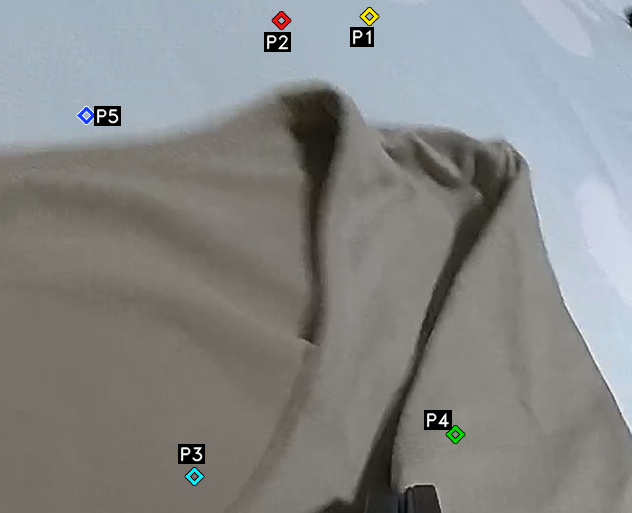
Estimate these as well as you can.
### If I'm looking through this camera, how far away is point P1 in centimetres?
28.6 centimeters

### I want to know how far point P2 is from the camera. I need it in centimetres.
25.3 centimeters

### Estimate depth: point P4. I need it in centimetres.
18.1 centimeters

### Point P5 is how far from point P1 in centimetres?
14.4 centimeters

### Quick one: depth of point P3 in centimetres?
14.7 centimeters

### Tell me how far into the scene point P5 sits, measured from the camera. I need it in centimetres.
18.3 centimeters

